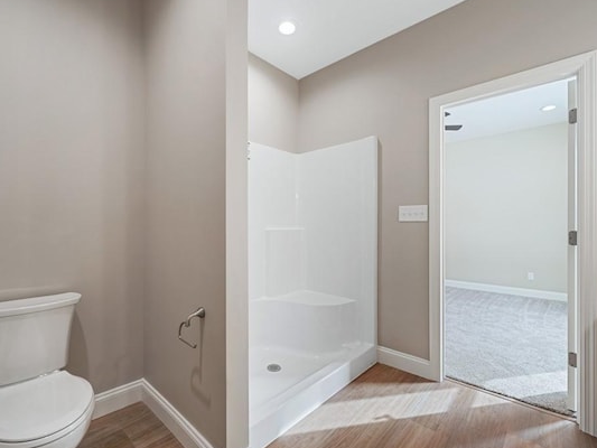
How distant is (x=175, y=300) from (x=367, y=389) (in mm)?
1488

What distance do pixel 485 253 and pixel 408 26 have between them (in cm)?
442

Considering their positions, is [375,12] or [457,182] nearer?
[375,12]

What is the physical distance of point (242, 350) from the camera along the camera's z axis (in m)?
1.30

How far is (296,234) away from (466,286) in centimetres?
420

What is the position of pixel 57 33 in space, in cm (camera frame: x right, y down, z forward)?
(-135, -106, 154)

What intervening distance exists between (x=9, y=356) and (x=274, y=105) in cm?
264

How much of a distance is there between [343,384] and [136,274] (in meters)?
1.63

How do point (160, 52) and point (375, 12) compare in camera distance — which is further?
point (375, 12)

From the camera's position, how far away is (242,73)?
1.31 meters

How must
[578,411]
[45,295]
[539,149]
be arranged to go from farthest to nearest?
1. [539,149]
2. [578,411]
3. [45,295]

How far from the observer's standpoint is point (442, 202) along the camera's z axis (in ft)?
7.27

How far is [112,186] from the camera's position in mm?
1727

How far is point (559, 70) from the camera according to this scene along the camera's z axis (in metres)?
1.80

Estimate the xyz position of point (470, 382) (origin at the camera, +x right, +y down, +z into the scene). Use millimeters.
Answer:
(1264, 1175, 2221)

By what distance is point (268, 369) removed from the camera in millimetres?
2320

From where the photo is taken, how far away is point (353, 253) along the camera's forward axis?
265 centimetres

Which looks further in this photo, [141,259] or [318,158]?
[318,158]

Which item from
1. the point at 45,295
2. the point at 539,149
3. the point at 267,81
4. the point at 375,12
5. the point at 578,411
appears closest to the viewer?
the point at 45,295

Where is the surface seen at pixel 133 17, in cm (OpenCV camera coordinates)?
(-109, -136, 186)

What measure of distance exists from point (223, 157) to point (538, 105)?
15.2 ft

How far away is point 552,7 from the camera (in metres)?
1.84

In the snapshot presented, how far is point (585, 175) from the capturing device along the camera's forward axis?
67.3 inches
